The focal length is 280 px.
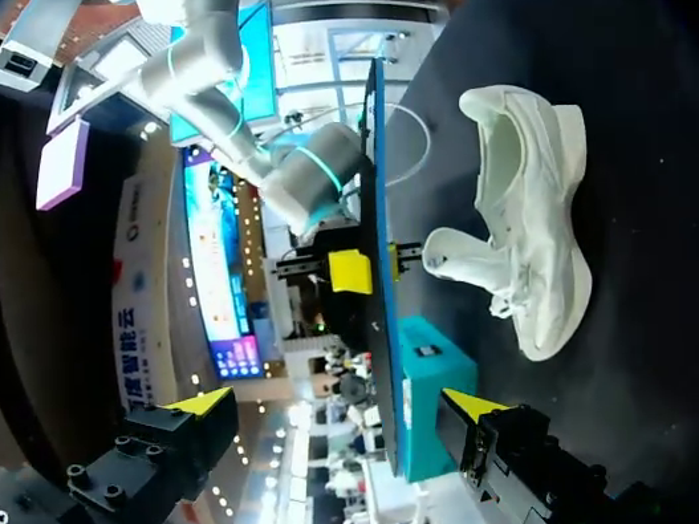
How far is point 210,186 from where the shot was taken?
241.34 inches

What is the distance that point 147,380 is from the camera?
180.03 inches

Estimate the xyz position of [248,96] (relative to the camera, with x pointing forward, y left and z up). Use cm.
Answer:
(132.7, 55.5, 96.0)

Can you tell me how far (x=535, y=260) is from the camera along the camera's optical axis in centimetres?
21.3

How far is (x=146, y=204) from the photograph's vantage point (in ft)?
15.63

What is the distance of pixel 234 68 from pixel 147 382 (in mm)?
6640

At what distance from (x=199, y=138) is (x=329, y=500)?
6418 mm

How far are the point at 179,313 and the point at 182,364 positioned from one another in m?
1.20

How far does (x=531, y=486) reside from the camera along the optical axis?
3.4 cm

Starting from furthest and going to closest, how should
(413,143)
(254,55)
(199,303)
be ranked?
(199,303) > (254,55) > (413,143)

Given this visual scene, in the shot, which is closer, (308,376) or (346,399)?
(346,399)

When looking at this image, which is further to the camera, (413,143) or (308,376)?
(308,376)

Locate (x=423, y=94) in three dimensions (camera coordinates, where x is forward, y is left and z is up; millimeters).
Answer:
(555, -174, 391)

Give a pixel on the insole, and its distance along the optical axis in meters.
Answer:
(464,259), 0.211 meters

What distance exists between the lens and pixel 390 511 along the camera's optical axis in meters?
0.95

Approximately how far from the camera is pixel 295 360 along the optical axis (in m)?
7.10

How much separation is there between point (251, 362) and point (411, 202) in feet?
23.84

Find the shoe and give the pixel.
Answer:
(528, 216)

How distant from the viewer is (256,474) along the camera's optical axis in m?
5.28
